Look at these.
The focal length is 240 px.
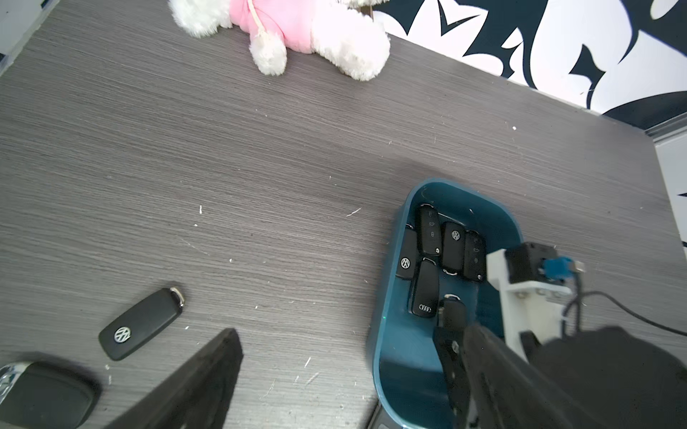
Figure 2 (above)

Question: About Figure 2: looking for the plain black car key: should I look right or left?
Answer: left

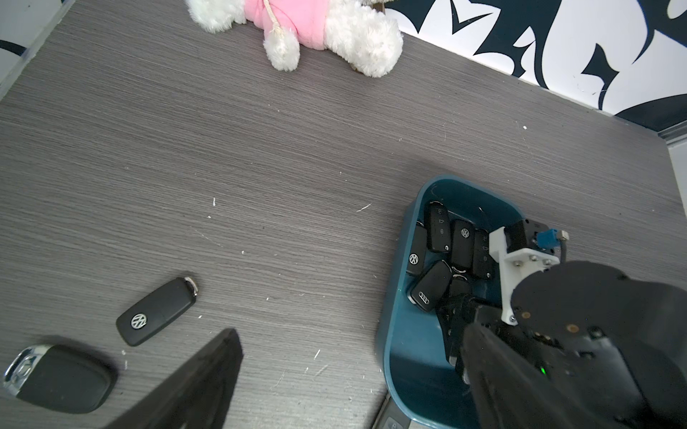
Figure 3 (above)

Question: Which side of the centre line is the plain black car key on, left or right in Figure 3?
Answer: left

